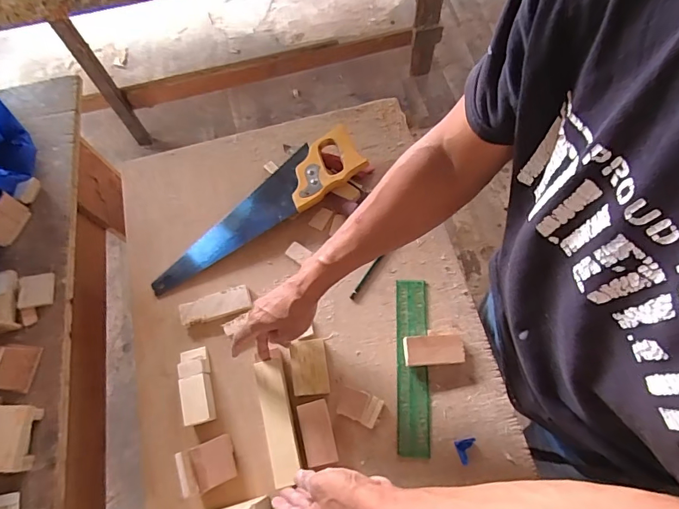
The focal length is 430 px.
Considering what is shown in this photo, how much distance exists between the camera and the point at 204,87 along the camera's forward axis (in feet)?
5.083

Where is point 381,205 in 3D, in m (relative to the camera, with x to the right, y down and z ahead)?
(0.045, -0.053, 0.466)

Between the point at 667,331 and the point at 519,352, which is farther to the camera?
the point at 519,352

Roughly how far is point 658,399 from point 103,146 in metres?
1.924

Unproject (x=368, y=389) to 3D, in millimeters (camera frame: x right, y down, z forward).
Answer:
(41, 196, 617)

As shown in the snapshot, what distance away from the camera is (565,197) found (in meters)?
0.290

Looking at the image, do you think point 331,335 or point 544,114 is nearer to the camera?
point 544,114

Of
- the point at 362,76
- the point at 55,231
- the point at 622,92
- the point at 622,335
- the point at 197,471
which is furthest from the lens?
the point at 362,76

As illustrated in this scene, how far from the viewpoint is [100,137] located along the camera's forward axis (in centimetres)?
170.8

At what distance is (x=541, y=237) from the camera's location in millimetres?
332

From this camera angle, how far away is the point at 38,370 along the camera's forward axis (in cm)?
63.7

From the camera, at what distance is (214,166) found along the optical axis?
2.535ft

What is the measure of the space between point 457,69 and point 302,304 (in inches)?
61.28

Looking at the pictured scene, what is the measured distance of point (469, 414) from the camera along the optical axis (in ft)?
1.960

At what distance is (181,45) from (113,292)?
1127mm

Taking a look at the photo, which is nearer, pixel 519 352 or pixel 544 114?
pixel 544 114

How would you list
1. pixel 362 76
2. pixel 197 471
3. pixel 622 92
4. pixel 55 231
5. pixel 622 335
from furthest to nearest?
pixel 362 76
pixel 55 231
pixel 197 471
pixel 622 335
pixel 622 92

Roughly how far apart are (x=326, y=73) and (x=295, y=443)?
151.1cm

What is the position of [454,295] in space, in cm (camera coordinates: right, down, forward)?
(17.8, 6.3, 65.8)

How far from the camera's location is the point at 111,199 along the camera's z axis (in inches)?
37.94

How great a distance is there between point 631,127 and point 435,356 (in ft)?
1.430

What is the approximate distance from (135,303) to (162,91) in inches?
43.88

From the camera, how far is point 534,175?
0.354 metres
